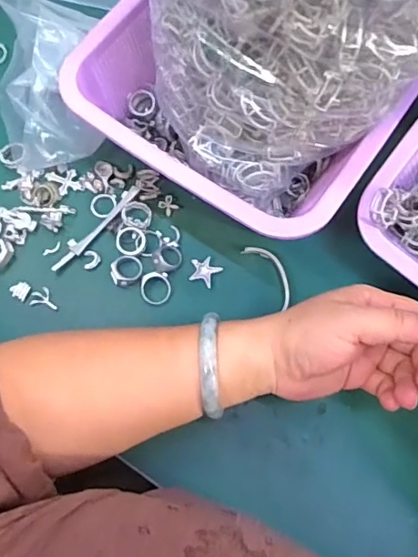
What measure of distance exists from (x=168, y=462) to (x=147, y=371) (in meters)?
0.08

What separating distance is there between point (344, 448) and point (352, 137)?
0.22 metres

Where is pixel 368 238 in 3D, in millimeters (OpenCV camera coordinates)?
(112, -28, 363)

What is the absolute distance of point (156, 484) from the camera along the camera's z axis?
0.35 m

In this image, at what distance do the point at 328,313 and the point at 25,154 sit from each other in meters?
0.28

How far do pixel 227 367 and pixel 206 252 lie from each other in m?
0.12

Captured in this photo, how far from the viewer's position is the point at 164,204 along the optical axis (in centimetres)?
41.8

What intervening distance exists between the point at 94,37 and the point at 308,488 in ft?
1.19

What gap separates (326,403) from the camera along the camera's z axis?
0.38 metres

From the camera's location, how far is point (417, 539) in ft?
1.16

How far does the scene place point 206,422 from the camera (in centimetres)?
36.6

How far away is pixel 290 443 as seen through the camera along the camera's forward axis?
0.37 meters

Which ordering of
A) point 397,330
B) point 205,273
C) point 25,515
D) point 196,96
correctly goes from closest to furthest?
point 25,515 < point 397,330 < point 196,96 < point 205,273

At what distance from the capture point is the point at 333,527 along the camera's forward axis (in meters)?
0.36

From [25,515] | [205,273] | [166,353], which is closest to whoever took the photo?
[25,515]

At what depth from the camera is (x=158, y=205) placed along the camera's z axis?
417 mm

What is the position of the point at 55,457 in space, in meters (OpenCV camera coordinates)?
(-0.093, 0.108, 0.304)

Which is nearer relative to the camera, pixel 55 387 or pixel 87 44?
pixel 55 387

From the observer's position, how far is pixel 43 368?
307mm

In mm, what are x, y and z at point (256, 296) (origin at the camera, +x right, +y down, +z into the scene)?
(37, 14, 396)

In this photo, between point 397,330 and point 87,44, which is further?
point 87,44

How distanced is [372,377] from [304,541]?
0.402 feet

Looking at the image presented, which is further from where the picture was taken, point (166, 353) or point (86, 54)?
point (86, 54)
